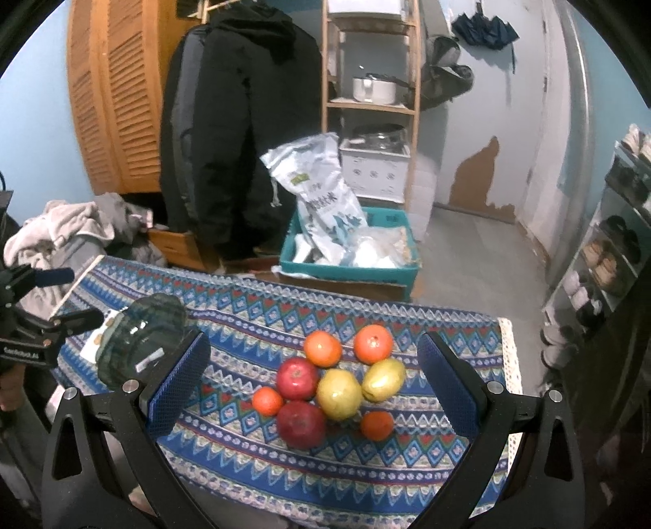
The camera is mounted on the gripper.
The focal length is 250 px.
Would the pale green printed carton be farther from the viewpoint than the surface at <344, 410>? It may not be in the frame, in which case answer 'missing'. missing
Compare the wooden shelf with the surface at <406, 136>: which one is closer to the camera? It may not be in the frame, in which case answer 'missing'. The wooden shelf is nearer the lens.
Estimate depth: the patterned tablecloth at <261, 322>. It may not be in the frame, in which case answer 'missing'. Looks like 0.463 m.
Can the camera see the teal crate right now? yep
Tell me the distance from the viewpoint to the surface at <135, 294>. Around 0.528 m.
